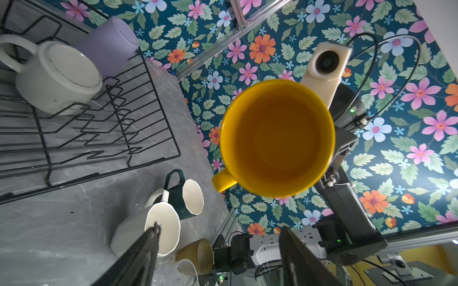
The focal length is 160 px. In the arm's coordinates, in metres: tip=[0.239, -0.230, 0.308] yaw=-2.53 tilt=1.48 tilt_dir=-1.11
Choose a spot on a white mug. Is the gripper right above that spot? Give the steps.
White mug: pixel (56, 79)
Spot straight below the gripper: below the picture
Offset right in the picture ≈ -0.151 m
Offset up in the picture ≈ 0.194 m
Picture right, in the arm's axes = (cos(yaw), sin(yaw)) = (cos(-2.53), sin(-2.53)) = (-0.819, -0.574)
Picture up, in the arm's axes = (-sin(yaw), cos(yaw)) = (0.574, -0.819)
Move = offset right × picture right + offset up × picture up = -0.151 × (-0.819, -0.574) + 0.194 × (0.574, -0.819) = (0.235, -0.072) m
Goal = tip + move = (0.239, -0.230) + (0.235, -0.072) = (0.474, -0.302) m
Distance to move = √(0.235² + (-0.072)²) = 0.246 m
Lined up (within 0.02 m)? 0.246 ≥ 0.02, so no
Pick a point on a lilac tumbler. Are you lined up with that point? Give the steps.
Lilac tumbler: pixel (106, 42)
Spot straight below the gripper: below the picture
Offset right in the picture ≈ -0.171 m
Offset up in the picture ≈ 0.323 m
Picture right, in the arm's axes = (cos(yaw), sin(yaw)) = (cos(-2.53), sin(-2.53)) = (-0.819, -0.574)
Picture up, in the arm's axes = (-sin(yaw), cos(yaw)) = (0.574, -0.819)
Move = offset right × picture right + offset up × picture up = -0.171 × (-0.819, -0.574) + 0.323 × (0.574, -0.819) = (0.325, -0.166) m
Goal = tip + move = (0.239, -0.230) + (0.325, -0.166) = (0.564, -0.396) m
Distance to move = √(0.325² + (-0.166)²) = 0.365 m
Lined up (within 0.02 m)? 0.365 ≥ 0.02, so no
